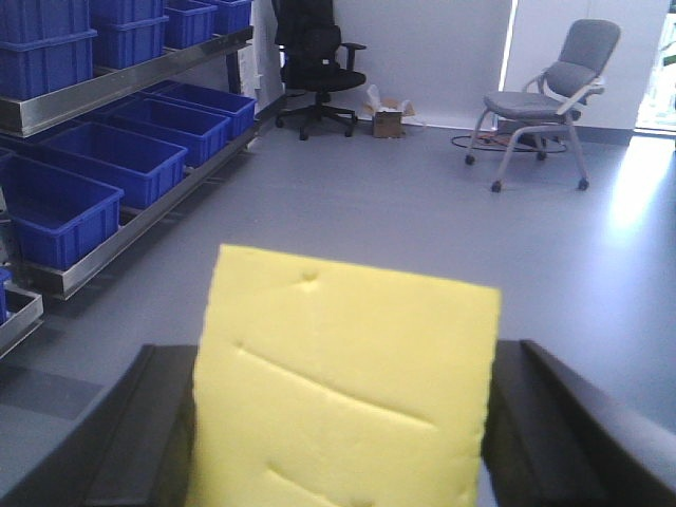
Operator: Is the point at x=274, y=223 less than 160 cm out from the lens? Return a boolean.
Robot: False
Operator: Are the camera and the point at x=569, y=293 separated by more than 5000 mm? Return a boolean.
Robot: False
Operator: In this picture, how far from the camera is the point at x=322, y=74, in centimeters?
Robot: 347.2 cm
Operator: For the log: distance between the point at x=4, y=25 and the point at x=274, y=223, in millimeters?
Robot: 1368 mm
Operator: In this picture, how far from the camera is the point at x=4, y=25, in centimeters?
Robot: 132.0 cm
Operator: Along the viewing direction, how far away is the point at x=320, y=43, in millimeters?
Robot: 3410 mm
